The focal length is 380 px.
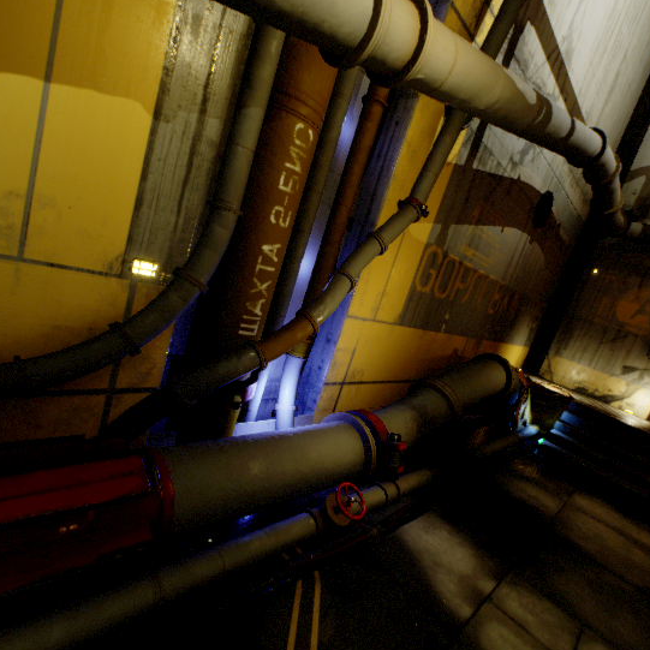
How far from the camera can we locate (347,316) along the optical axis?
5.48 meters

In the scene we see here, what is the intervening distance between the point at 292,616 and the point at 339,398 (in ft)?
11.0

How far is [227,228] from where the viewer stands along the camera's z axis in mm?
3496

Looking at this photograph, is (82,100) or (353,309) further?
(353,309)

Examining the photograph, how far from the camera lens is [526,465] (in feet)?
24.7

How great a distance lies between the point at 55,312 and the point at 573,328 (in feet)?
42.9

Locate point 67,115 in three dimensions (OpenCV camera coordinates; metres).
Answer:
(-1.75, -1.42, 2.73)

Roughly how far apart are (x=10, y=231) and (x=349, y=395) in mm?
4655

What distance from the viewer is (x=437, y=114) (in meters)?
5.34

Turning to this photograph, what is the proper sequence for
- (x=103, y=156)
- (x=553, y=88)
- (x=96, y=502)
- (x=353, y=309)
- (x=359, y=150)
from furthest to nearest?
(x=553, y=88) → (x=353, y=309) → (x=359, y=150) → (x=103, y=156) → (x=96, y=502)

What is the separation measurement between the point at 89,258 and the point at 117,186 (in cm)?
60

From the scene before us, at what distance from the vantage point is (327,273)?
16.3ft

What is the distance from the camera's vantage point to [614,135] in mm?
10720

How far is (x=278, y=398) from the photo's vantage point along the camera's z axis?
5.21m

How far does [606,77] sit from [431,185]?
7405 millimetres

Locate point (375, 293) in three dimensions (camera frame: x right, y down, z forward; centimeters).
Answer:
(76, -45, 573)

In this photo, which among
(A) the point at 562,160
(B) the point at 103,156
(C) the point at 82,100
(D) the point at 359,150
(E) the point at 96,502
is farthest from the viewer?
(A) the point at 562,160

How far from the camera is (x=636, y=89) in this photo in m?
10.6

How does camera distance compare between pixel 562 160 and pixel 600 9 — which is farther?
pixel 562 160

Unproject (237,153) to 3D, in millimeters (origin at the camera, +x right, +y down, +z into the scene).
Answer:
(-743, -1455, 3362)

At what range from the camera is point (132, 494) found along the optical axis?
2.61 metres

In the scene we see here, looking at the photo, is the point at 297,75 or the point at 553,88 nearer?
the point at 297,75

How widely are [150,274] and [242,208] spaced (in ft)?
3.43
